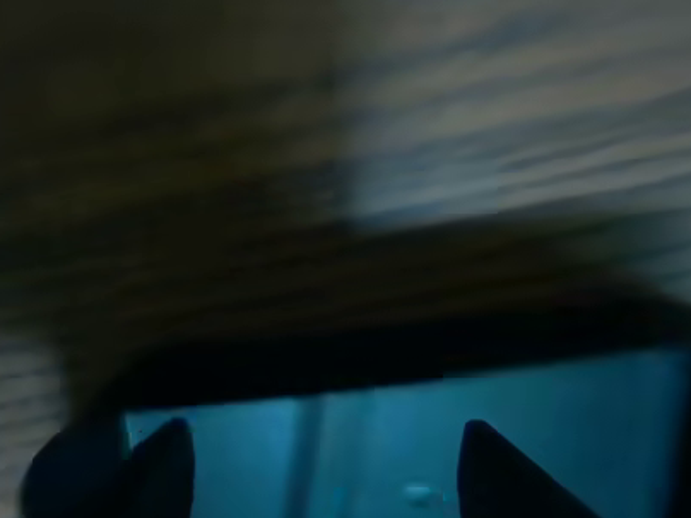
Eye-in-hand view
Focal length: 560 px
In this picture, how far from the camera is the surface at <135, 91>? roughly 4.9 inches
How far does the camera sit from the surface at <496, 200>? roughly 5.9 inches
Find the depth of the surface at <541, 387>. roughly 6.5 inches
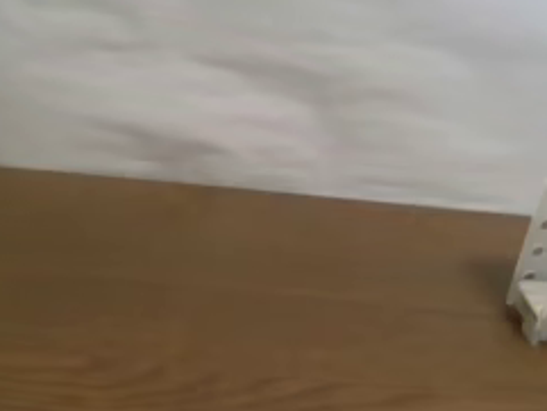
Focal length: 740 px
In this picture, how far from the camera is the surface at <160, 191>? roughly 24.4 inches
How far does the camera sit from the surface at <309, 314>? roughly 18.6 inches
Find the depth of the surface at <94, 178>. roughly 24.8 inches
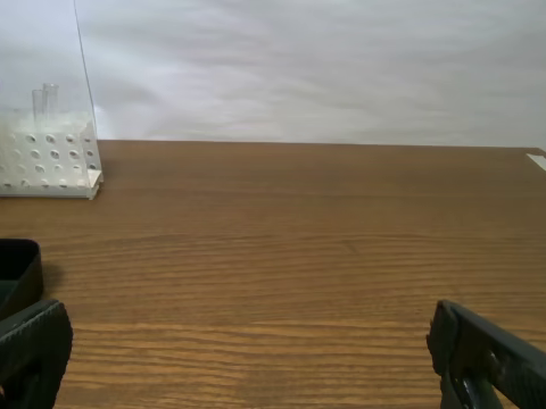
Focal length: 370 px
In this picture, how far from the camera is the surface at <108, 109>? roughly 22.8 inches
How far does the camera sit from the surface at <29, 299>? roughly 11.2 inches
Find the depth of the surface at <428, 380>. roughly 11.1 inches
